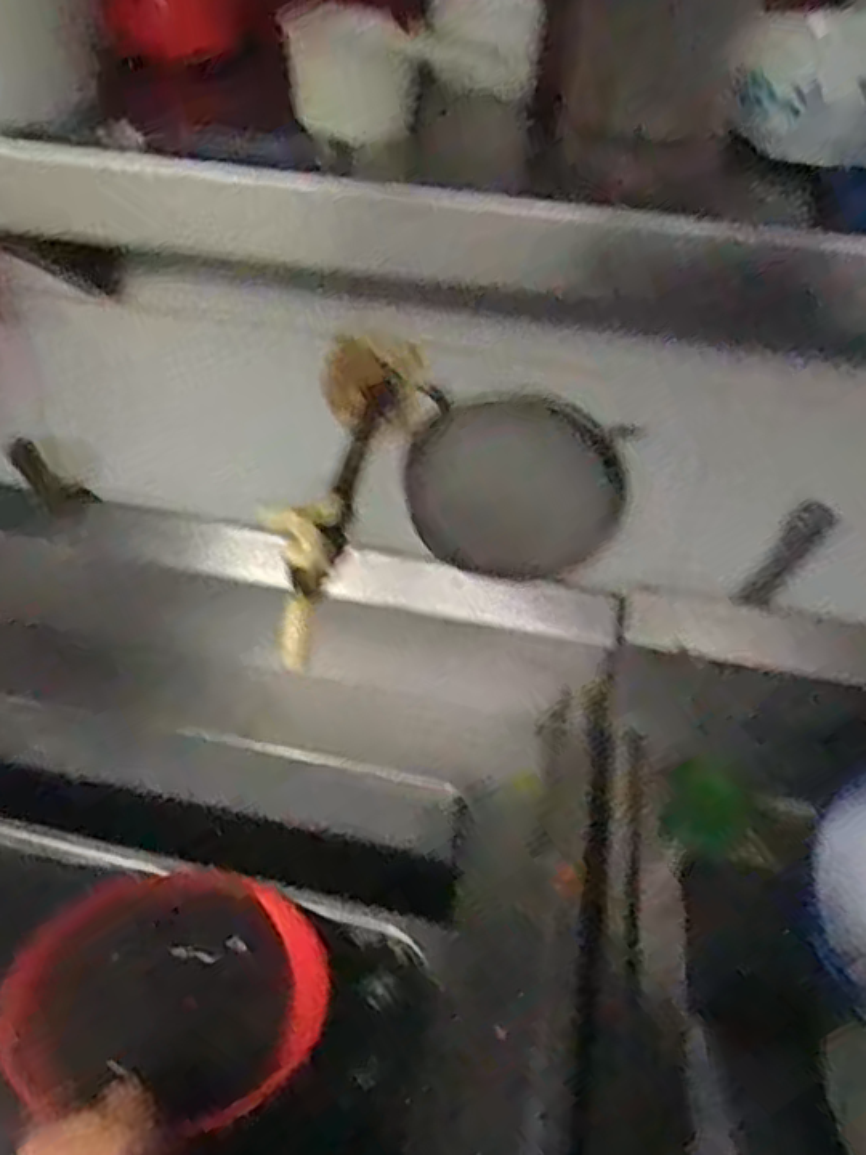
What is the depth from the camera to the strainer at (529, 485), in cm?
81.2
